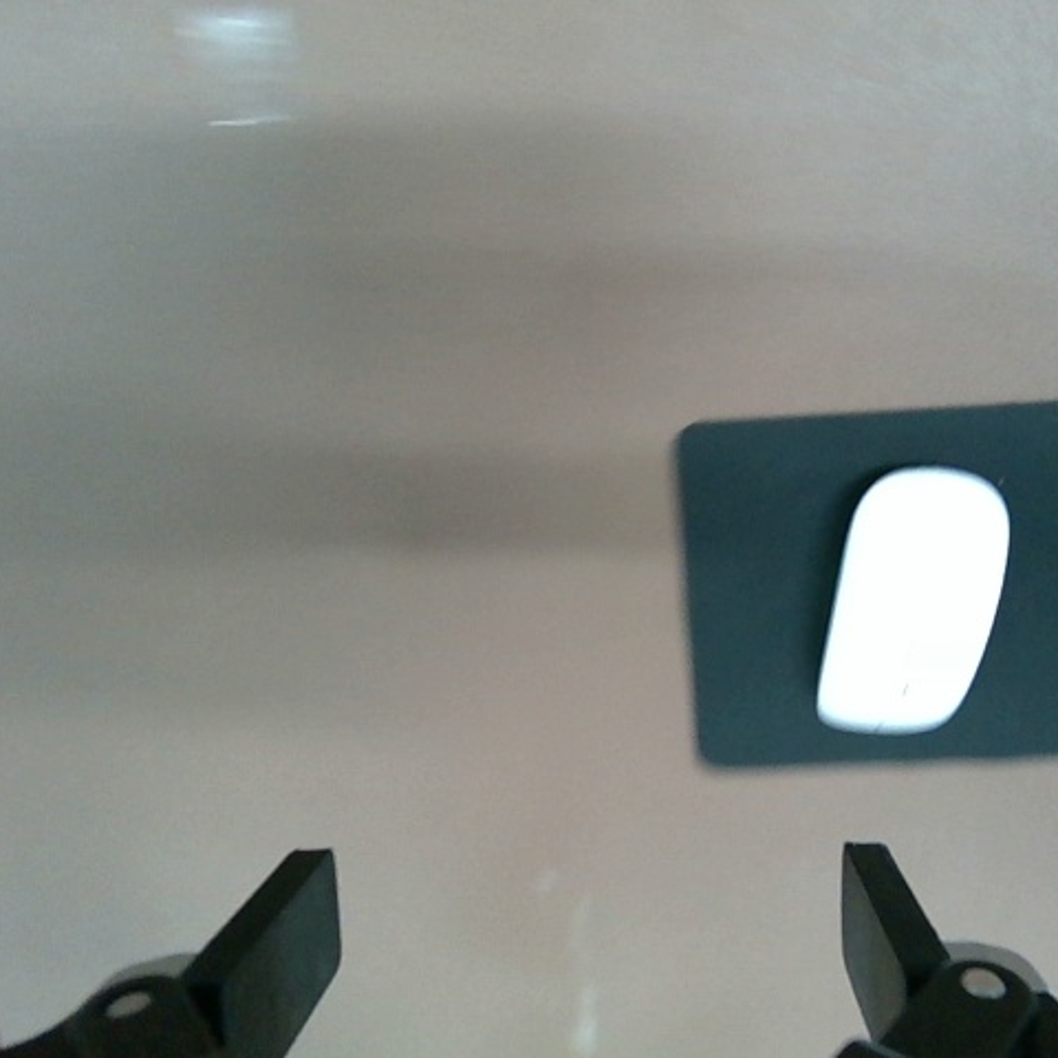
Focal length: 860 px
From this photo, how wide is the white oval mouse at 929,538? Answer in centimetres.
The real width of the white oval mouse at 929,538 is roughly 6 cm.
I want to know how far the white oval mouse at 929,538 is from the camera. Answer in centimetres.
In this image, the depth of the white oval mouse at 929,538 is roughly 30 cm.
